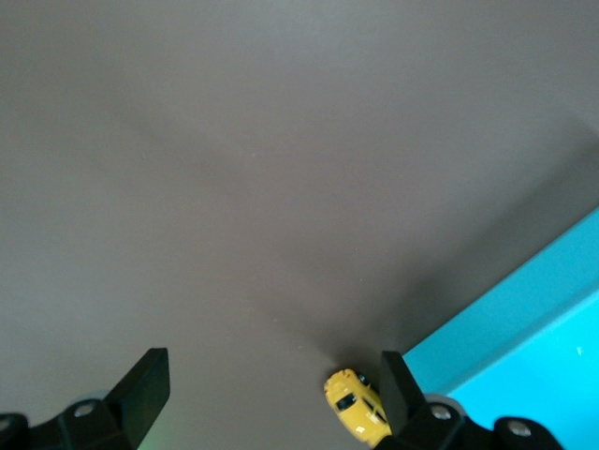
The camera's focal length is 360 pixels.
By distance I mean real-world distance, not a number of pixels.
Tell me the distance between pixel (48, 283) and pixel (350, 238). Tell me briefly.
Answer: Around 36.5 centimeters, point to point.
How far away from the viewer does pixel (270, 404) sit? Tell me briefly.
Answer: Approximately 43.6 centimeters.
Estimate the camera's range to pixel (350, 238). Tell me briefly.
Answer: Approximately 36.9 centimeters.
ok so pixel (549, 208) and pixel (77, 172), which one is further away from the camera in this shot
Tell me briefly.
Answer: The farther one is pixel (77, 172).
